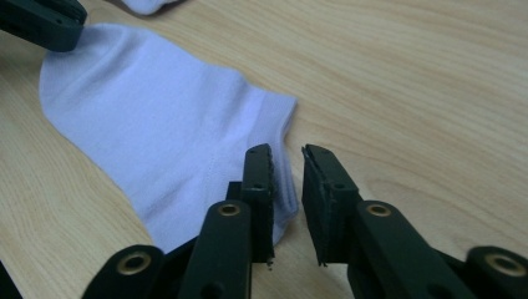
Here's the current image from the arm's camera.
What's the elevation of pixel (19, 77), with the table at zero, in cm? 0.0 cm
